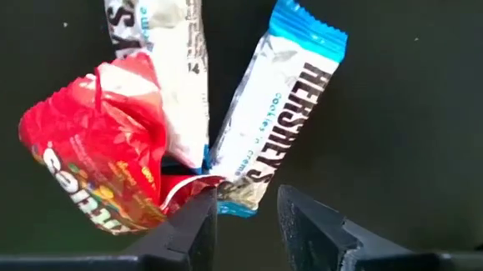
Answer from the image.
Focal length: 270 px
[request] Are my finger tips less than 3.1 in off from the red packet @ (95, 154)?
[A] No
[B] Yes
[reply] B
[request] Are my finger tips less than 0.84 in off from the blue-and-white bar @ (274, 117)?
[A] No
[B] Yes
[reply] A
